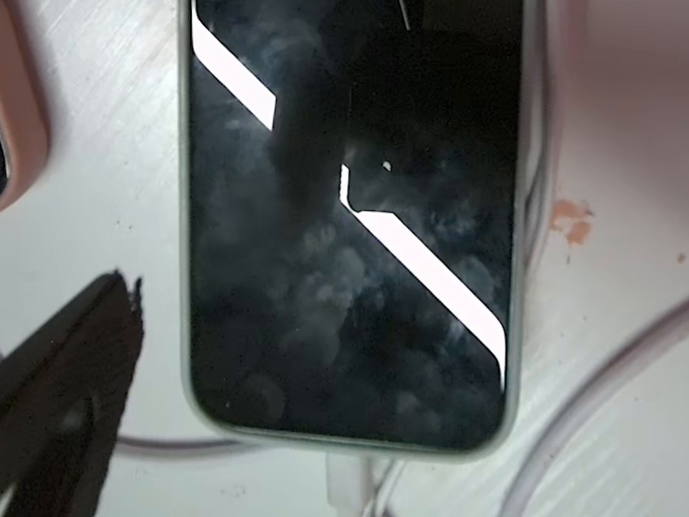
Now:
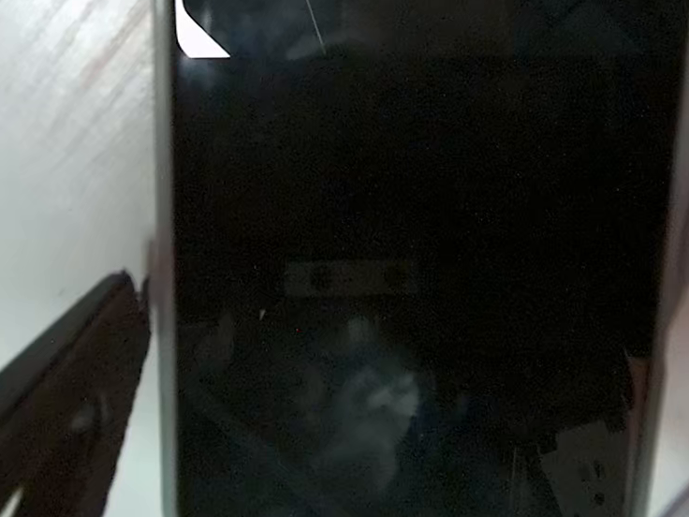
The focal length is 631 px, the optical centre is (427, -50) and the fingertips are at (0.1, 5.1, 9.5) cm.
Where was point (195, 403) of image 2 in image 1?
[203, 295]
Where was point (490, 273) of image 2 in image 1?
[397, 207]
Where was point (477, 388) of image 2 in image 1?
[392, 288]
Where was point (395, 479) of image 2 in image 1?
[338, 356]
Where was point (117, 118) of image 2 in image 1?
[157, 99]
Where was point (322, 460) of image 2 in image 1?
[287, 339]
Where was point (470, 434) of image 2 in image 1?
[388, 324]
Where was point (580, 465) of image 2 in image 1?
[467, 351]
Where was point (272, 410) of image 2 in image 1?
[254, 300]
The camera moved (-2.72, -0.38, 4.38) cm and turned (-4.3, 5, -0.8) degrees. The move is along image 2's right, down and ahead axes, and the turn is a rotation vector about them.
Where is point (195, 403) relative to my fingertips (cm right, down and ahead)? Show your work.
Match in image 1: (203, 295)
Lens distortion: small
Without the rotation = (203, 295) rotated by (4.3, -5, 0.8) degrees = (144, 243)
Parallax in y = 243 − 403 = -160 px
Pixels from centre = 243 − (-50) = 293 px
Depth = (focal length × move down − pixels from centre × move ahead) / parallax = (631 × (-0.38) − 293 × 4.38) / (-160) = (-239.78 − 1283.34) / (-160) = -1523.12 / (-160) = 9.5 cm
Right of the camera ≈ -3.5 cm
Down from the camera ≈ 6.4 cm
Offset = (right, down, depth) − fingertips = (-3.5, 6.4, 9.5) − (0.1, 5.1, 9.5) = (-3.6, 1.3, 0.0) cm
Between the fingers? maybe
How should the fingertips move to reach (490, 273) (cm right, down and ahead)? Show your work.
Match in image 1: (397, 207)
Lens distortion: small
Without the rotation = (397, 207) rotated by (4.3, -5, 0.8) degrees = (340, 154)
Parallax in x = 340 − 490 = -150 px
Pixels from centre = 340 − 427 = -87 px
Depth = (focal length × move right − pixels from centre × move ahead) / parallax = (631 × (-2.72) − (-87) × 4.38) / (-150) = (-1716.32 − (-381.06)) / (-150) = -1335.26 / (-150) = 8.9 cm
Right of the camera ≈ 0.9 cm
Down from the camera ≈ 4.3 cm
Offset = (right, down, depth) − fingertips = (0.9, 4.3, 8.9) − (0.1, 5.1, 9.5) = (0.8, -0.8, -0.6) cm
Between the fingers? yes
